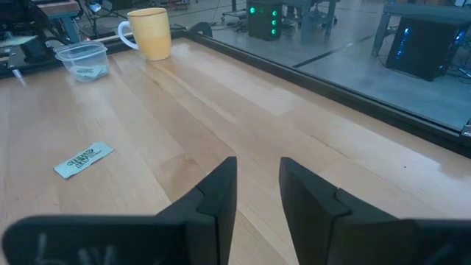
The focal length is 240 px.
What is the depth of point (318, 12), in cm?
330.1
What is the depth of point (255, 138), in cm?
32.0
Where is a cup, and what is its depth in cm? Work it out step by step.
Position in the image: (148, 23)
Endpoints: (118, 34), (169, 34)
Size in the image = 169 − 118 = 51 px
Real size ≈ 11.8 cm
Distance from the camera = focal length × real size / size in the image = 240 × 11.8 / 51 = 55.5 cm
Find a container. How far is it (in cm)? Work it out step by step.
Position in the image: (82, 56)
Endpoints: (79, 42), (86, 80)
Size in the image = √((86 − 79)² + (80 − 42)²) = 39 px
Real size ≈ 8.2 cm
Distance from the camera = focal length × real size / size in the image = 240 × 8.2 / 39 = 50.5 cm
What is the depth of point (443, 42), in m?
2.194
